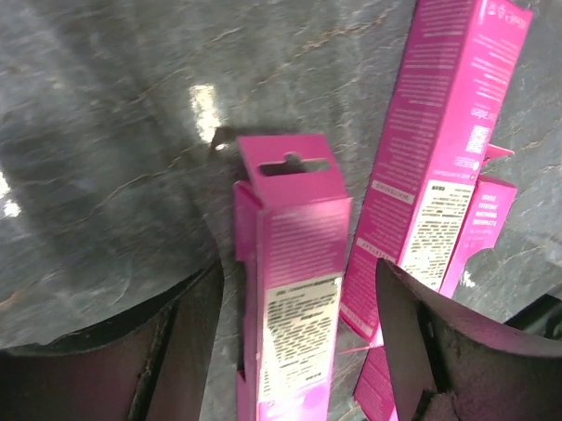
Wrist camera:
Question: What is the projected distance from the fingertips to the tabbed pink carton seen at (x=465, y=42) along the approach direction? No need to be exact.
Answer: 0.06 meters.

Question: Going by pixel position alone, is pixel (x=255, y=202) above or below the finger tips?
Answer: Above.

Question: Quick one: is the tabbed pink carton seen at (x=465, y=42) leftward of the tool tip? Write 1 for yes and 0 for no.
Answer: 0

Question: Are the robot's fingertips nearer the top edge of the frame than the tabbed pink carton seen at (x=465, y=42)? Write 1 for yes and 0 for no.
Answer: 0.

